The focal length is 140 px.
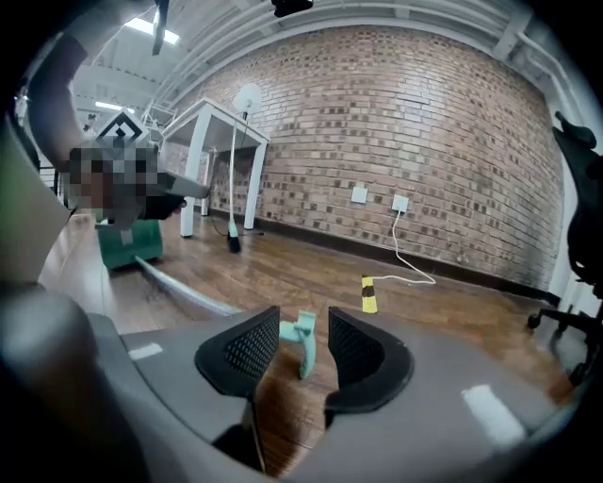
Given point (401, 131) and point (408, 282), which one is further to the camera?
point (401, 131)

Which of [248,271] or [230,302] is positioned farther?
[248,271]

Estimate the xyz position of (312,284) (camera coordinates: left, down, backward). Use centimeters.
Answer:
(-2.7, 15.1, -45.0)

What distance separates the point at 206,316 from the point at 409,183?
1075 millimetres

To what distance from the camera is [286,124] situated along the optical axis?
0.94m

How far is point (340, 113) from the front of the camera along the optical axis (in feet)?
2.58

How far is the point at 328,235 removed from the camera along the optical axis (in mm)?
932

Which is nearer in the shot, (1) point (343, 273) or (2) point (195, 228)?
(1) point (343, 273)

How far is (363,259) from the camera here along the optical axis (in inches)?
32.36

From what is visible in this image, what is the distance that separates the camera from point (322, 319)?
298 mm

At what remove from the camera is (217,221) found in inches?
47.76

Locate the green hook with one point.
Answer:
(301, 340)

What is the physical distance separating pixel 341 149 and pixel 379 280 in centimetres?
81.9

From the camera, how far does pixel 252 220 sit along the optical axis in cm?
109.7

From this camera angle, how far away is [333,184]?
885 mm

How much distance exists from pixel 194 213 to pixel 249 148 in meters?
0.98

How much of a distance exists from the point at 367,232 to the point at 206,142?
148.5 centimetres

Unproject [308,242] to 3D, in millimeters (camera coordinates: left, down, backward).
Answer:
(-32, 33, -991)
